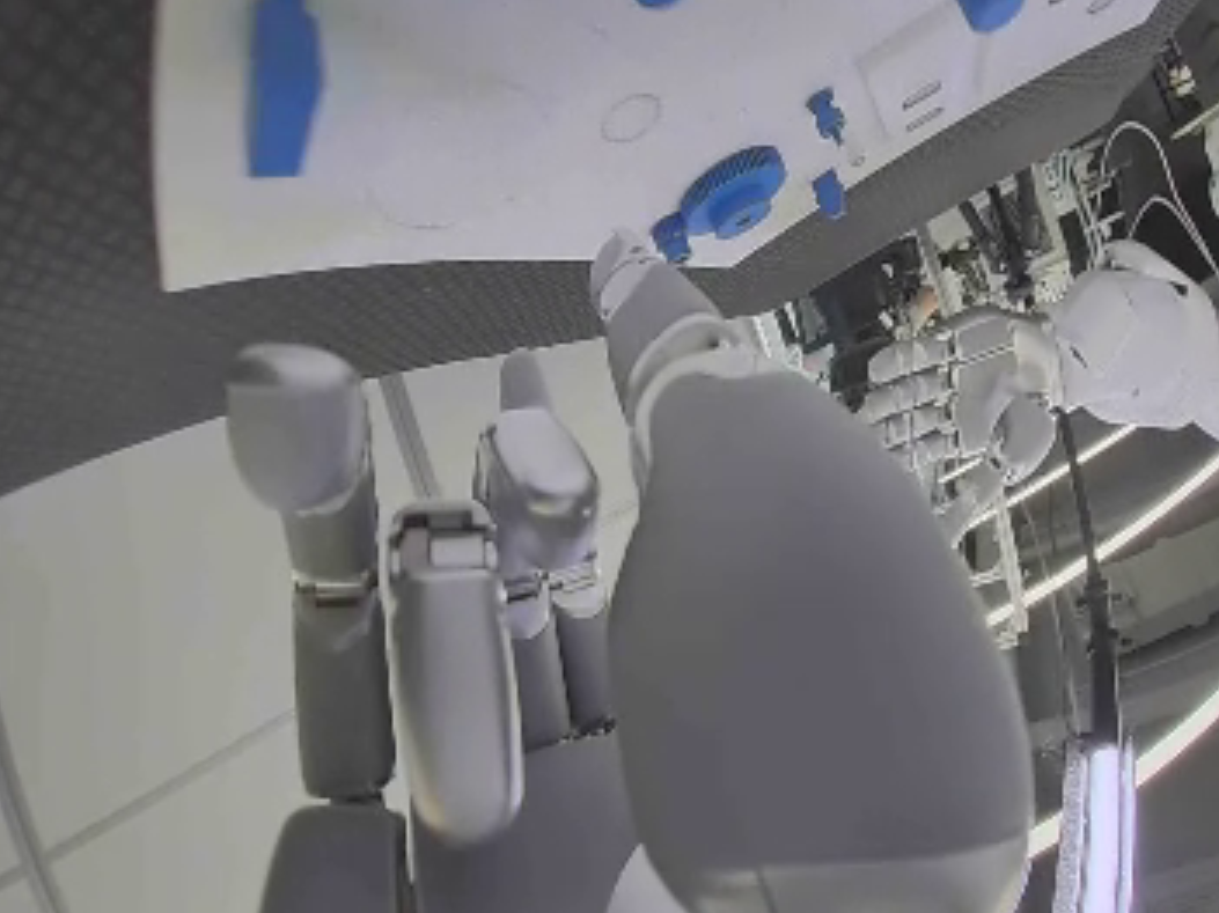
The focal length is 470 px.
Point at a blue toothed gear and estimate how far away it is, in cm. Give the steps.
Position in the image: (734, 196)
Opposite edges: (686, 228), (784, 162)
Size in pixels = √((784 - 686)² + (228 - 162)²) = 118 px
Actual size ≈ 6.1 cm
Depth = focal length · actual size / size in pixels = 470 · 6.1 / 118 = 24.3 cm
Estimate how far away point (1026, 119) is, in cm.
31.8
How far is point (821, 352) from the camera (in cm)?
233.0
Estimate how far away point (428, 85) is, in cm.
10.3
